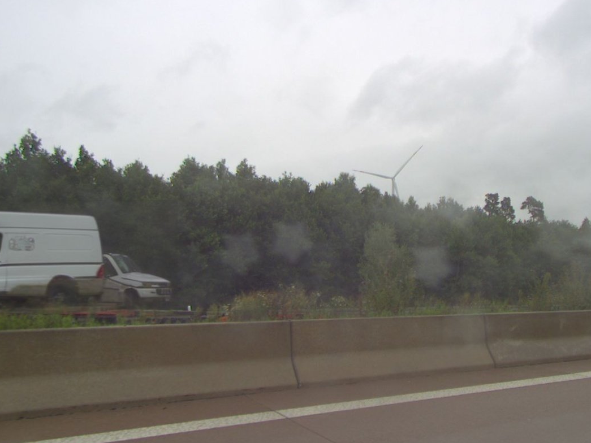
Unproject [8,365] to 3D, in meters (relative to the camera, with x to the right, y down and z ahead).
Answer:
(-2.82, 1.36, 5.48)

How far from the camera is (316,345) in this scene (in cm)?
711

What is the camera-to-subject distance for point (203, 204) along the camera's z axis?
56293 mm

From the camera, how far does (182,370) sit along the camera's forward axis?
623 centimetres

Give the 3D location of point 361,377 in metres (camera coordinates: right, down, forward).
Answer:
(0.88, 2.00, 7.29)

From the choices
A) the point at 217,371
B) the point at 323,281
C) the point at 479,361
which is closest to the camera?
the point at 217,371

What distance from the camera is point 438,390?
6.52m

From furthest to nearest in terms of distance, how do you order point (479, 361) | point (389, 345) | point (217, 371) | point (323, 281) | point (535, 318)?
1. point (323, 281)
2. point (535, 318)
3. point (479, 361)
4. point (389, 345)
5. point (217, 371)

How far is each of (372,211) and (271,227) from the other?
14560 mm

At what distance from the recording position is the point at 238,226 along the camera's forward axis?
5715 cm

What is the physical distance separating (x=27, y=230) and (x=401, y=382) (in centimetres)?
1360

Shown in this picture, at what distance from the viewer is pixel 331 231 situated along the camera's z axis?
62088mm

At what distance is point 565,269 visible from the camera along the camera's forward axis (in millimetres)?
11336

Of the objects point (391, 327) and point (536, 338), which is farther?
point (536, 338)

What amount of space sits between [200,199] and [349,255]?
17.6 metres

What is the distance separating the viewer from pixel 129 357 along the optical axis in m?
6.03

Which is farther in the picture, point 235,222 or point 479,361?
point 235,222

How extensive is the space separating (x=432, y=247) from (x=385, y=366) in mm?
67426

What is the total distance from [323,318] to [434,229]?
71000mm

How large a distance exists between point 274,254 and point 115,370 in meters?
52.4

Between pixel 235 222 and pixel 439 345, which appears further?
pixel 235 222

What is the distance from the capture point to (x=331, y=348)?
23.8 ft

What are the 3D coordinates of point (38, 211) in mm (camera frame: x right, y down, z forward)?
(-7414, -249, 16384)
